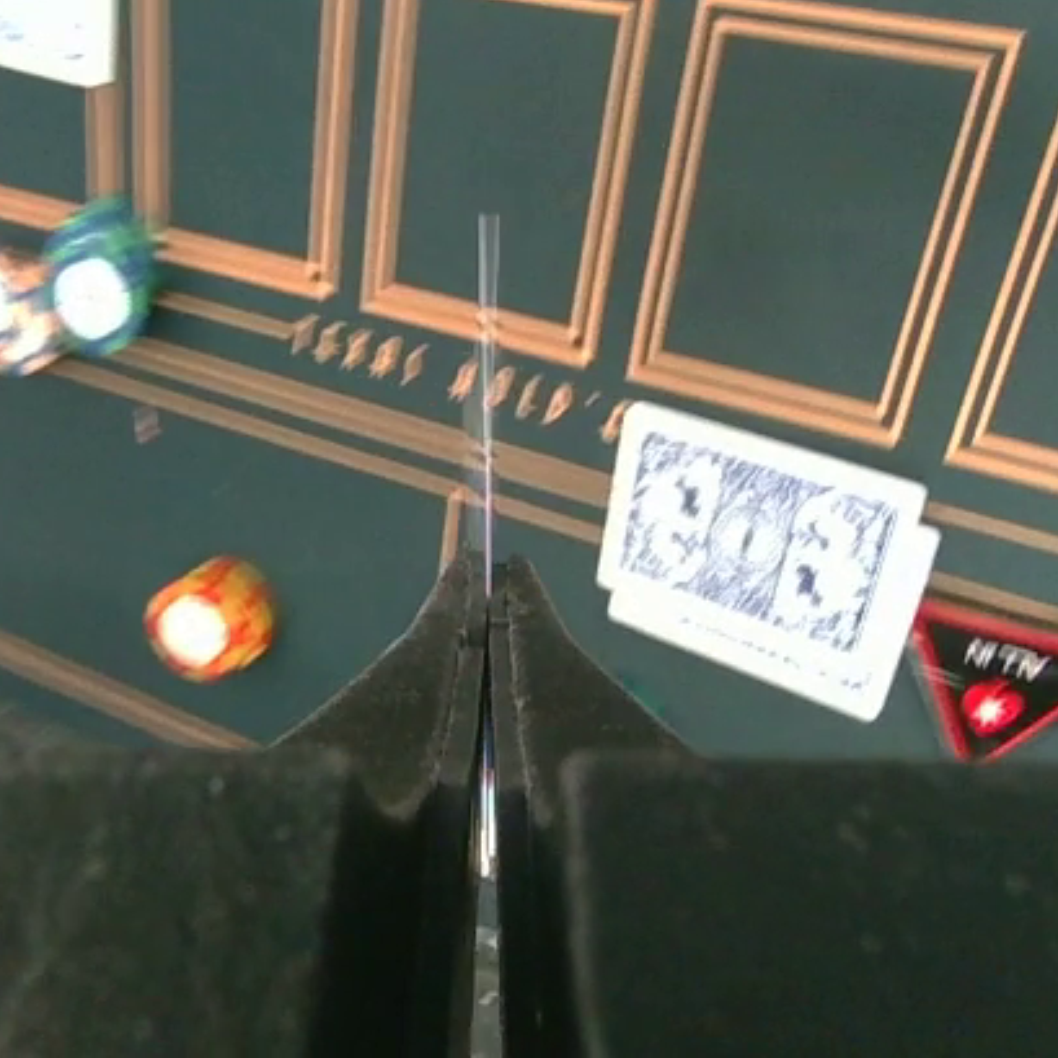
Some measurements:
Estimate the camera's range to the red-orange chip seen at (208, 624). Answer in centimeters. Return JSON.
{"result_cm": 38.5}
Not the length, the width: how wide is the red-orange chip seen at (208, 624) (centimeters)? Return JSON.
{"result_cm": 5.1}
